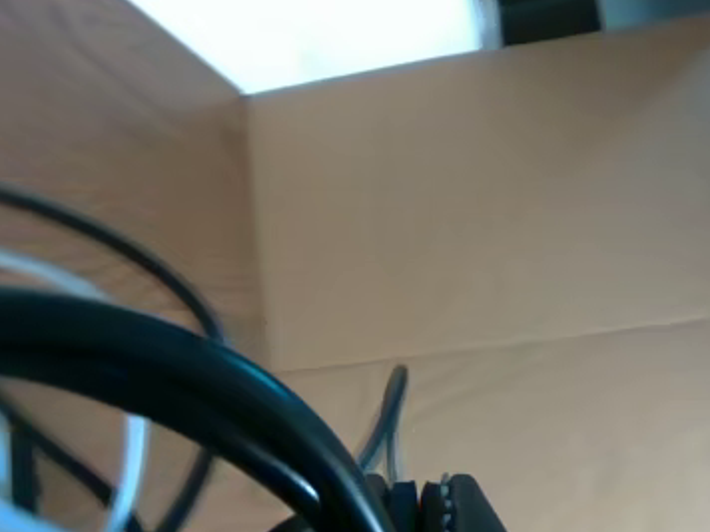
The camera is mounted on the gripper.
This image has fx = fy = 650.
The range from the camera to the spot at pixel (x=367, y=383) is 90.2 cm.
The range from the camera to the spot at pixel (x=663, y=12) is 84.9 cm.
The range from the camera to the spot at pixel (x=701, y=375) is 78.5 cm.
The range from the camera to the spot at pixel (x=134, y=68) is 72.2 cm.
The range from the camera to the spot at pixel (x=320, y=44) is 88.9 cm.
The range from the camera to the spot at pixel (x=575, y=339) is 83.0 cm.
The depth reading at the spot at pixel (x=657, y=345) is 80.3 cm.
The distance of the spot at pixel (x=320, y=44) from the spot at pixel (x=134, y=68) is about 26.6 cm.
